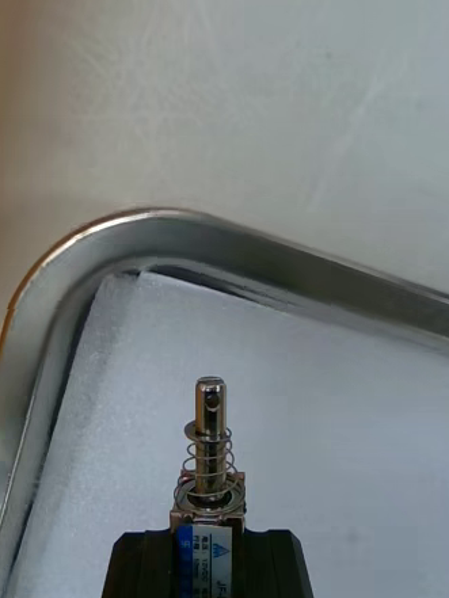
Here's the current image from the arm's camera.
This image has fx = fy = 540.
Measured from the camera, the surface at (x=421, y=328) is 14cm away.
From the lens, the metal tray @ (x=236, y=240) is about 13cm away.
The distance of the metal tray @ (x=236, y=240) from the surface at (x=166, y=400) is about 6cm.
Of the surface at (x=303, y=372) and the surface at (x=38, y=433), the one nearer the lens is the surface at (x=38, y=433).
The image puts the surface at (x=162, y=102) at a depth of 15cm.
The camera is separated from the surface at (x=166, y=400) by 16cm.
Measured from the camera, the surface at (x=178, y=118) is 15cm away.
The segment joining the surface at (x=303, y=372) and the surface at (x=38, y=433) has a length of 8cm.
